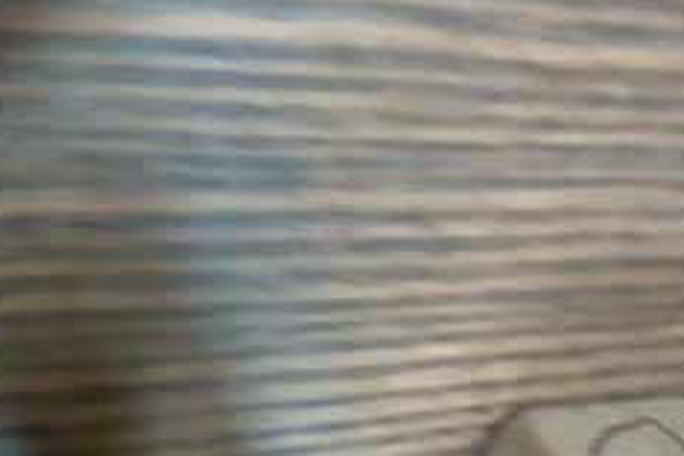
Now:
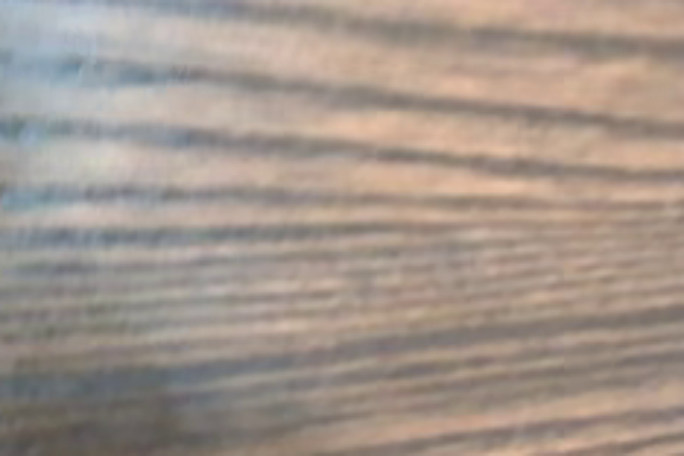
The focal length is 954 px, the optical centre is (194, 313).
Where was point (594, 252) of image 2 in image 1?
out of view
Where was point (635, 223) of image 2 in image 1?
out of view
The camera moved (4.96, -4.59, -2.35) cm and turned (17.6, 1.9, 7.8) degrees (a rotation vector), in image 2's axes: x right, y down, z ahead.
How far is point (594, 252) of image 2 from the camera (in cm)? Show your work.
Match in image 1: out of view, so can't triangulate
Depth by eye ≈ 12.2 cm
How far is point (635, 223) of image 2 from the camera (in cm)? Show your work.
Match in image 1: out of view, so can't triangulate
Depth by eye ≈ 12.3 cm
